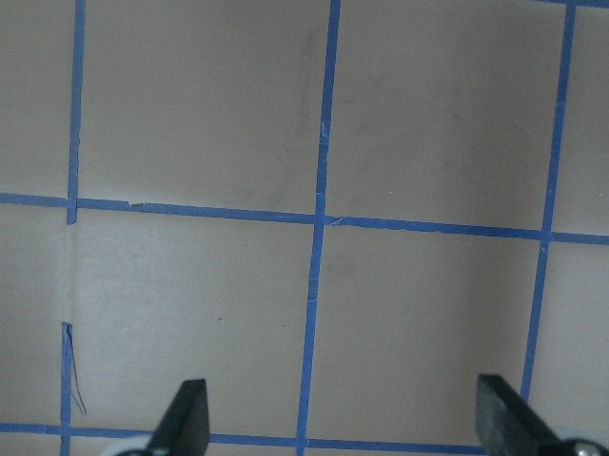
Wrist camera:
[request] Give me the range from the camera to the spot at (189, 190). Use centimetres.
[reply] The spot at (189, 190) sits 44.0 centimetres from the camera.
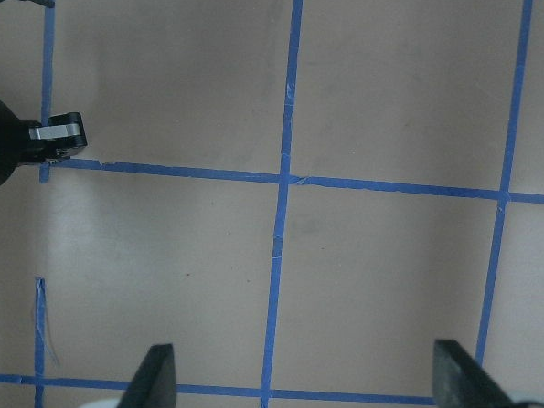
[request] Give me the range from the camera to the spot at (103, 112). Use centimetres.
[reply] The spot at (103, 112) sits 42.7 centimetres from the camera.
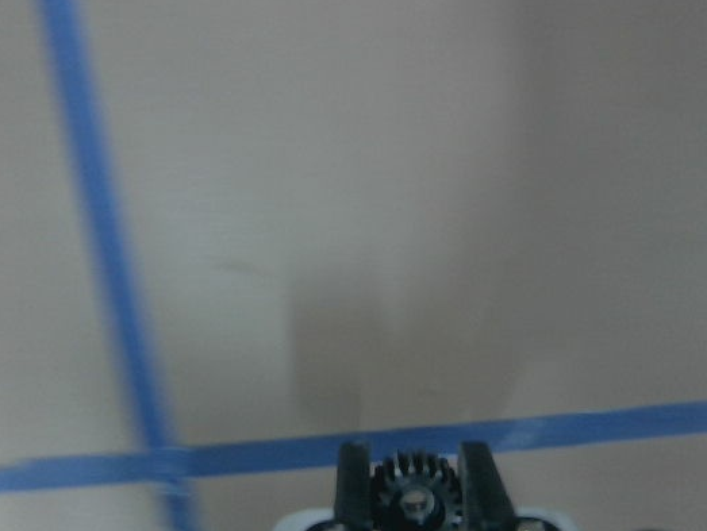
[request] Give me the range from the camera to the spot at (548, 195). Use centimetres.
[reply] The spot at (548, 195) sits 16.8 centimetres from the camera.
